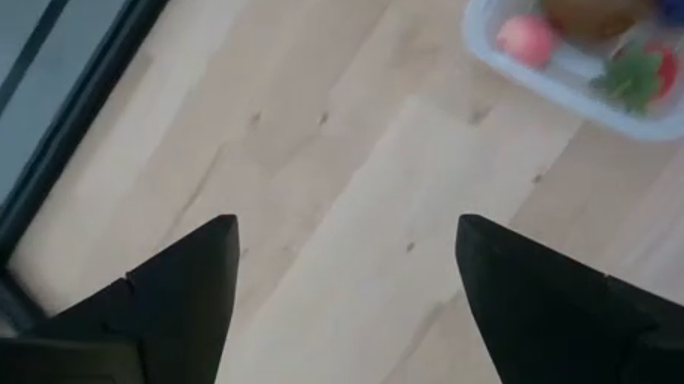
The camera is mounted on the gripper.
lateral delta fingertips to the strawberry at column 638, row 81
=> Right: 0.16 m
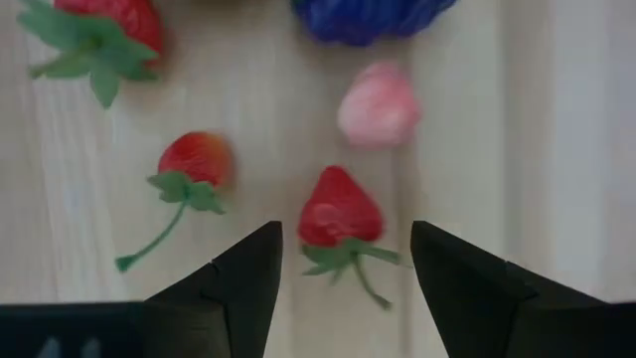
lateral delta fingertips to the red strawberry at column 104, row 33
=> Left: 0.08 m
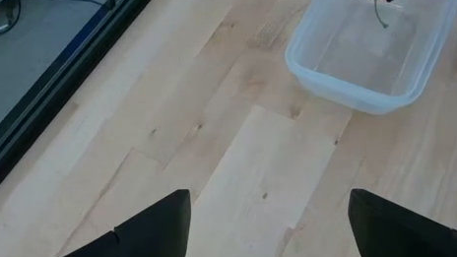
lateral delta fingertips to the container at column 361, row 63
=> Right: 0.11 m
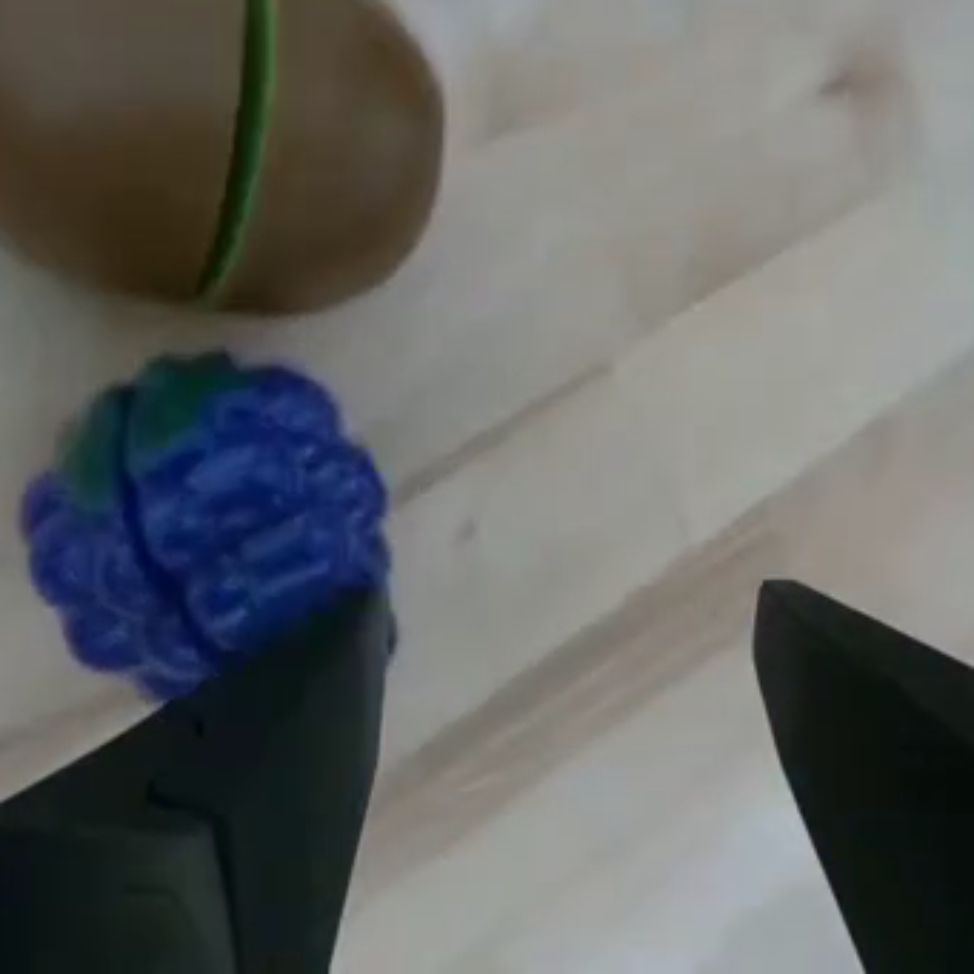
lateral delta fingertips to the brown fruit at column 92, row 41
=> Left: 0.06 m
